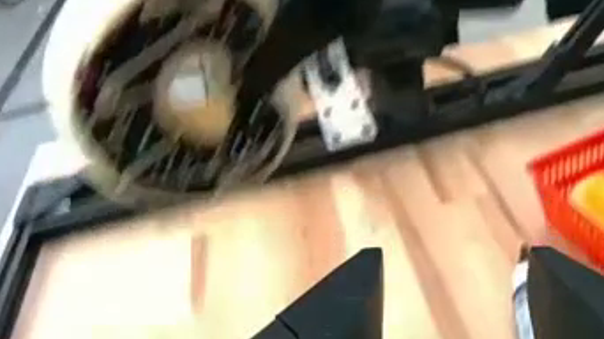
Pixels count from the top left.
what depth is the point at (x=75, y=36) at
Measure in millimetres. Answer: ~162 mm
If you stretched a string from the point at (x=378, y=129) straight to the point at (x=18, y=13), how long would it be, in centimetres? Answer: ~390.1 cm
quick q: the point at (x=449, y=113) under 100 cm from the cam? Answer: yes
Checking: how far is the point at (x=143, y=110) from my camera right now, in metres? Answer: ~0.177 m
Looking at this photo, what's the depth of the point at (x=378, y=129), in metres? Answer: ~0.562 m
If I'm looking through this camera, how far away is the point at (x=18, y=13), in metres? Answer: ~3.899 m
